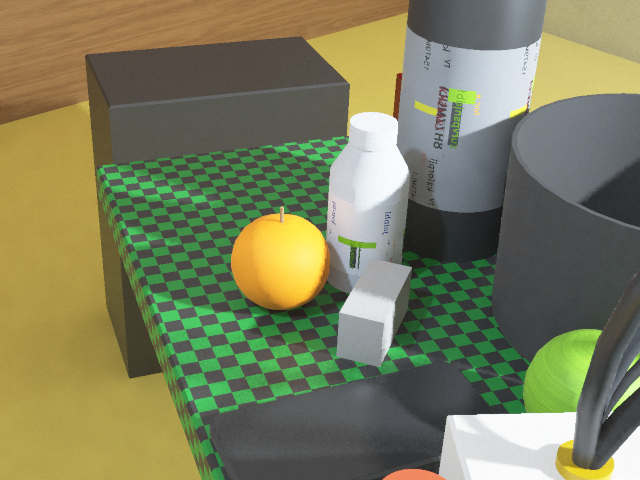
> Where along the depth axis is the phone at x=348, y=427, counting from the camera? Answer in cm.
52.1 centimeters
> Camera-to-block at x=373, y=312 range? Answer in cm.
57.1 centimeters
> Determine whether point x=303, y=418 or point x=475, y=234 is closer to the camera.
point x=303, y=418
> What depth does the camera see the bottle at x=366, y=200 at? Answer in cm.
60.7 centimeters
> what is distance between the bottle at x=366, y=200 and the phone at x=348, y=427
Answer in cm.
15.2 centimeters
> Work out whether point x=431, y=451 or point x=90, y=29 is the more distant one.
point x=90, y=29
